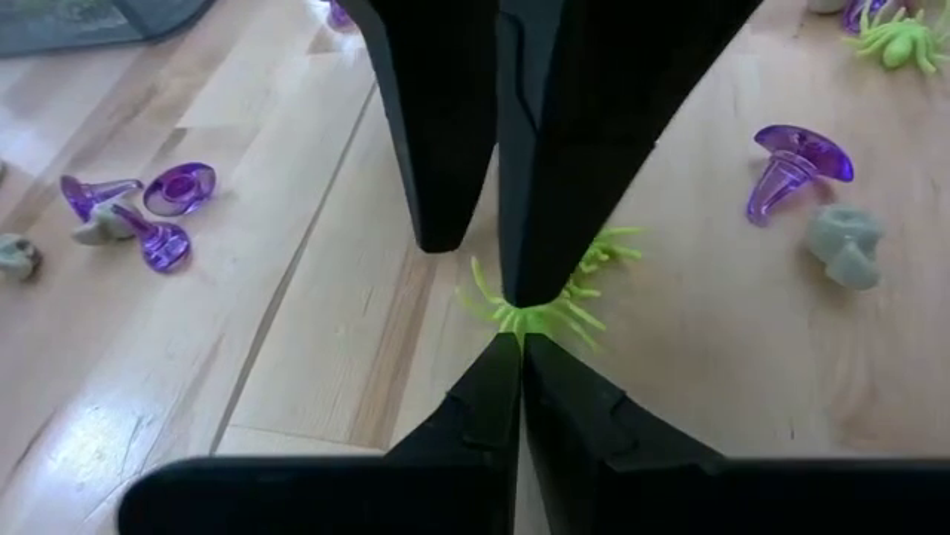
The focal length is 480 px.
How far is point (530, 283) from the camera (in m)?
0.092
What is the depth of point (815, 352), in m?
0.099
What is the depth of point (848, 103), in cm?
13.3
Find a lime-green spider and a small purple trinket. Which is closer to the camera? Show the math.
Lime-green spider: pixel (901, 36), depth ≈ 13.7 cm
Small purple trinket: pixel (180, 190), depth ≈ 16.4 cm
Compare the depths: 13.7 < 16.4
Answer: lime-green spider
